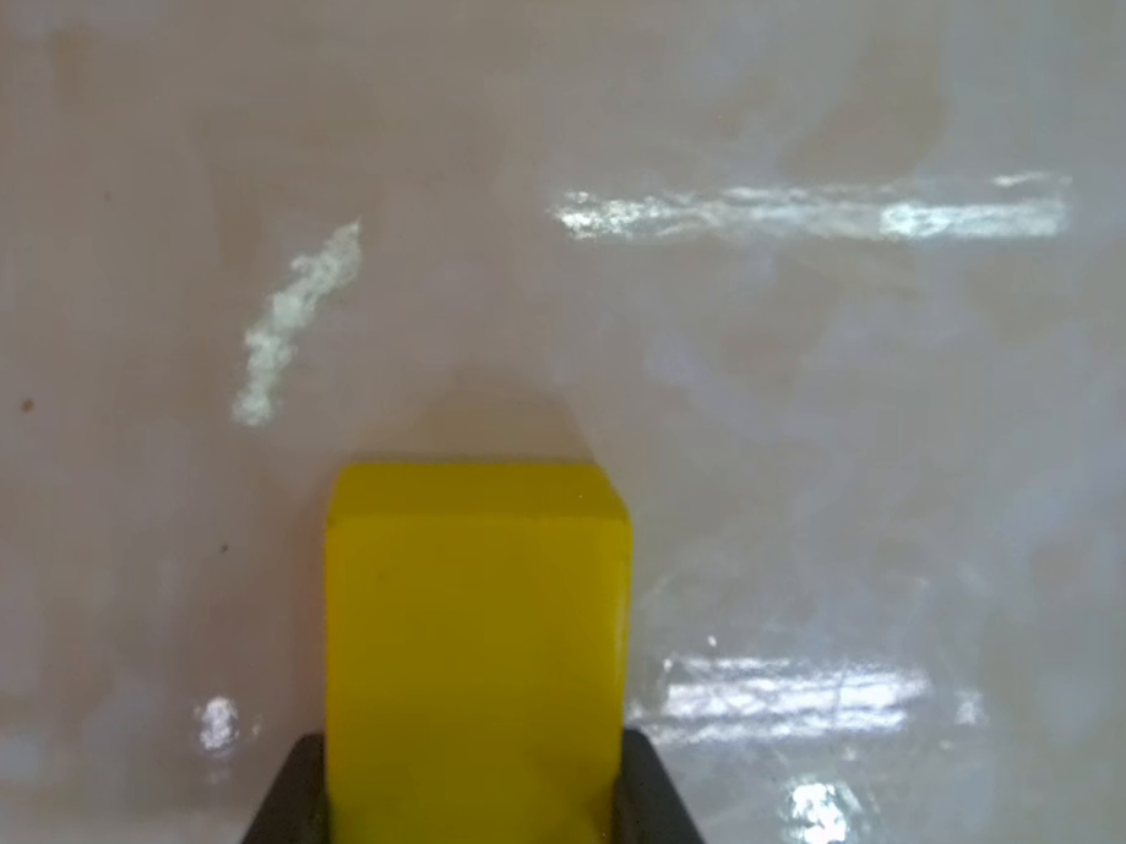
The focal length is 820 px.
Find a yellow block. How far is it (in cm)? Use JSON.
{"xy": [479, 557], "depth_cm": 7.9}
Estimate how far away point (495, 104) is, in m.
0.088
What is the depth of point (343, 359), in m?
0.093
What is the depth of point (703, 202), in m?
0.090
